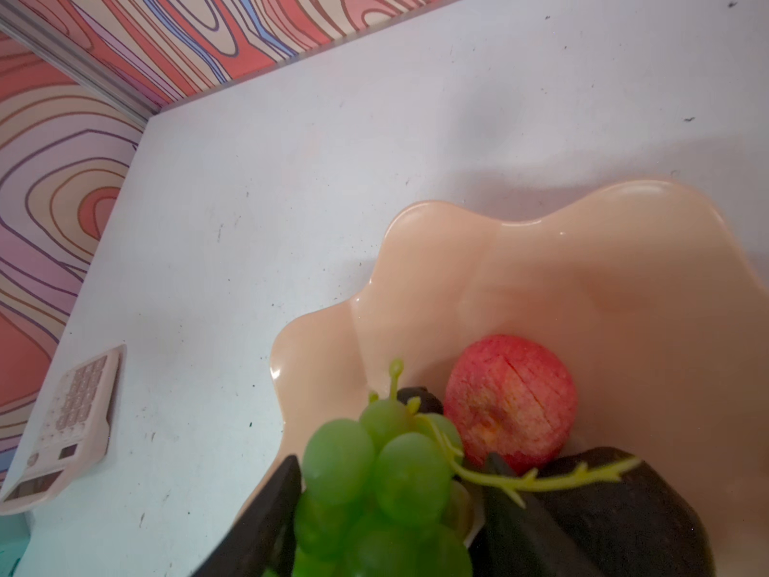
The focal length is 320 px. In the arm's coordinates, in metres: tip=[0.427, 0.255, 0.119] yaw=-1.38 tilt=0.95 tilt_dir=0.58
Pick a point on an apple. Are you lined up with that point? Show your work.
Apple: at (509, 401)
Going straight down, the gripper lands at: (383, 471)
Offset right in the image ≈ 0.031 m
Offset up in the image ≈ 0.019 m
Image right, in the arm's axes = (cos(yaw), sin(yaw)) = (cos(-1.38), sin(-1.38)) = (0.190, -0.982)
Image up, in the arm's axes = (-sin(yaw), cos(yaw)) = (0.982, 0.190)
Move = offset right · image right + offset up · image up = 0.031 · (0.190, -0.982) + 0.019 · (0.982, 0.190) = (0.025, -0.027) m
New position = tip + move = (0.427, 0.255) + (0.025, -0.027) = (0.452, 0.228) m
Distance to move = √(0.025² + (-0.027)²) = 0.037 m
Lined up (within 0.02 m)? 0.037 ≥ 0.02, so no
